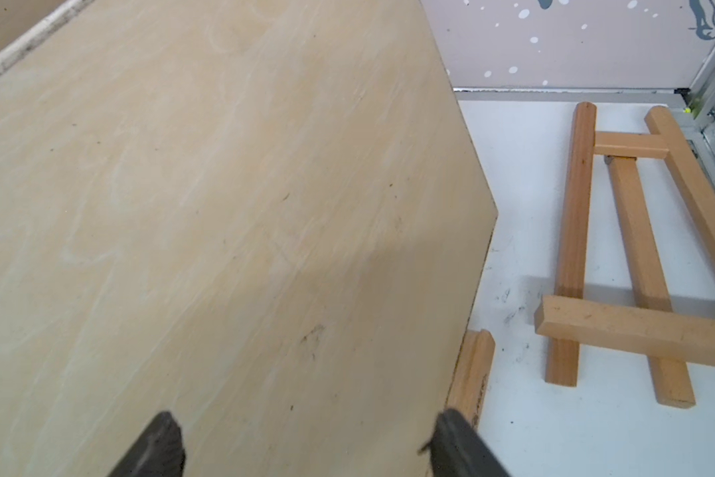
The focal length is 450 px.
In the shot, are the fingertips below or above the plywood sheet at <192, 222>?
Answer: Below
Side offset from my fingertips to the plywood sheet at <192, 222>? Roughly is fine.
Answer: 4 centimeters left
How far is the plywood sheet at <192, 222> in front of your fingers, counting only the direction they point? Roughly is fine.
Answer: Around 7 centimeters
